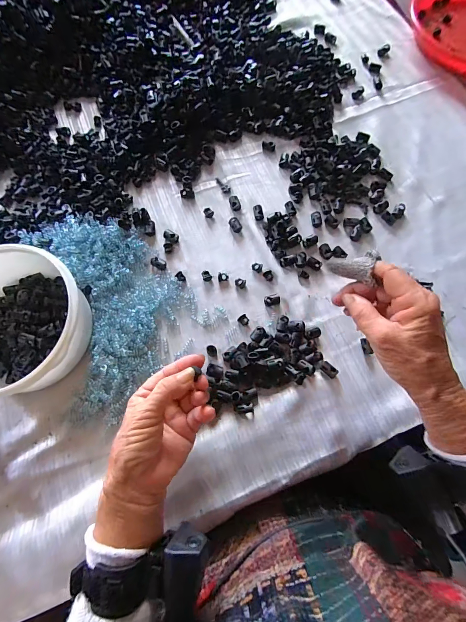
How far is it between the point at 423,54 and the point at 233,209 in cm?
43.4

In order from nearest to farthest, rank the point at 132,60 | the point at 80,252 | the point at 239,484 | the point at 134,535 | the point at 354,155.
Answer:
the point at 134,535, the point at 239,484, the point at 80,252, the point at 354,155, the point at 132,60

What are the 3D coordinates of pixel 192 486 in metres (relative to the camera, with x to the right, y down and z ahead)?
(-0.044, 0.188, 0.334)

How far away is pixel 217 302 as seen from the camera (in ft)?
1.313

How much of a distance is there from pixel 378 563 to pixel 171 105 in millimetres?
565

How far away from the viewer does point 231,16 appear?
1.735 feet

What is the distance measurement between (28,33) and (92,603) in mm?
712

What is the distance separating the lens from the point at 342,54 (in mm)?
518

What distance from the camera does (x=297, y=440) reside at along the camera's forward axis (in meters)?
0.348

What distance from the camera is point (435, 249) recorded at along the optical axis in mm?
414

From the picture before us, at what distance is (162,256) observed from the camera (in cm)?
41.7

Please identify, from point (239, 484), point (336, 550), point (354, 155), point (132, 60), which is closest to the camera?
point (336, 550)

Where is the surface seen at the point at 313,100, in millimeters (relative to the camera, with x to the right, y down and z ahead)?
(118, -308, 457)

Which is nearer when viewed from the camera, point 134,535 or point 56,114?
point 134,535

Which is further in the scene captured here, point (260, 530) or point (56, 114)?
point (56, 114)

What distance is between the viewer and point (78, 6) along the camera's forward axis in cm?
48.4

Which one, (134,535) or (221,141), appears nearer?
(134,535)

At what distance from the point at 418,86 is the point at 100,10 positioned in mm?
524

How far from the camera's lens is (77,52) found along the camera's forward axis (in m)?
0.483

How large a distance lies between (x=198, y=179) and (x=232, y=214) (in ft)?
0.251

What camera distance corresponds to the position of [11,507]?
1.104 feet

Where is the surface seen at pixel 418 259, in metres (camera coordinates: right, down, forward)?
(0.244, -0.068, 0.410)

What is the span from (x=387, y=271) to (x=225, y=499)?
0.923ft
